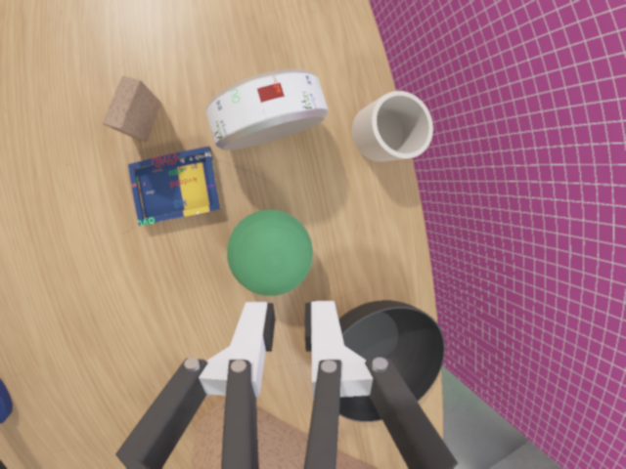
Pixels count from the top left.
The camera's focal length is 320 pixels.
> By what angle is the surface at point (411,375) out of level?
Around 70°.
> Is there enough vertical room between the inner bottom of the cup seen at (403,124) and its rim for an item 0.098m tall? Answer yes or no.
No.
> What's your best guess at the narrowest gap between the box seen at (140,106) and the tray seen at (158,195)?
Around 0.017m.
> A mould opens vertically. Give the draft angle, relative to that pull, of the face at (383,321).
Around 90°.
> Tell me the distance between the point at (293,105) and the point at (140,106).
Around 0.115m.
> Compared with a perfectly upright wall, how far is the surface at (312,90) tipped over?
Around 46°.
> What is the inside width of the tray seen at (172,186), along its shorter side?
Around 0.043m.
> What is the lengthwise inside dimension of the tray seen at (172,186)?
Around 0.062m.
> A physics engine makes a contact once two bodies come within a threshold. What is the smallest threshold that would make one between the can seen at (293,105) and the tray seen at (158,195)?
Around 0.015m.
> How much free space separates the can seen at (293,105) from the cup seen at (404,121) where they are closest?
Around 0.035m.
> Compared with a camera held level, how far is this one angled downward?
Around 75°.
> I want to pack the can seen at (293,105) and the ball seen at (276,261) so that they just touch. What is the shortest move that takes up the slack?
Around 0.051m.
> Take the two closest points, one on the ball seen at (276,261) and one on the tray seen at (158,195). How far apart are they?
Around 0.022m.
